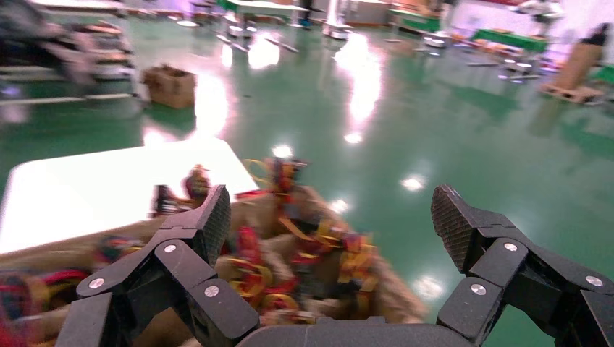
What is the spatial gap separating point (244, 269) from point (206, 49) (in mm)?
4891

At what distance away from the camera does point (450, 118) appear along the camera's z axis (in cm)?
367.0

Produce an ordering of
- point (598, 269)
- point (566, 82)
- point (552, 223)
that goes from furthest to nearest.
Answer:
point (566, 82) > point (552, 223) > point (598, 269)

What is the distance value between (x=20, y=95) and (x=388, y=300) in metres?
3.64

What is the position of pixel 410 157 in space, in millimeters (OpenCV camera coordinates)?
(886, -167, 2749)

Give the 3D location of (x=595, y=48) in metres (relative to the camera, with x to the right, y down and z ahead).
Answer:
(4.407, -1.978, 4.822)

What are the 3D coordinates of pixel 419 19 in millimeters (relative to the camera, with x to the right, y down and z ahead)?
(2584, -3685, 7341)

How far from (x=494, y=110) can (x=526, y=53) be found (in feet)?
9.70

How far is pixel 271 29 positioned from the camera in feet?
20.81

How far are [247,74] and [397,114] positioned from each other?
1.90m

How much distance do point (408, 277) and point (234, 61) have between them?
12.245ft

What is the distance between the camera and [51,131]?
2337 mm

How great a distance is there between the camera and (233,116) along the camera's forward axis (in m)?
2.93

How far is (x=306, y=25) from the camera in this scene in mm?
7125

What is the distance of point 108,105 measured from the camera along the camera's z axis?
2802 mm

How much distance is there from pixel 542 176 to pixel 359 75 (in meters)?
2.66

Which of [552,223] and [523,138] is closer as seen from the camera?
[552,223]

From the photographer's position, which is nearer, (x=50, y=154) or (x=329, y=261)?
(x=329, y=261)

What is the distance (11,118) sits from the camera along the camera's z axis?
2409 millimetres

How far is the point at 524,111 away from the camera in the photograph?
425.4 cm

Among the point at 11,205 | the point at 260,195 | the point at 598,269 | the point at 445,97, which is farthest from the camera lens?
the point at 445,97

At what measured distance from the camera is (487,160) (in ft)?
9.57

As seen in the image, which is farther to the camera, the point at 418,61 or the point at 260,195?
the point at 418,61
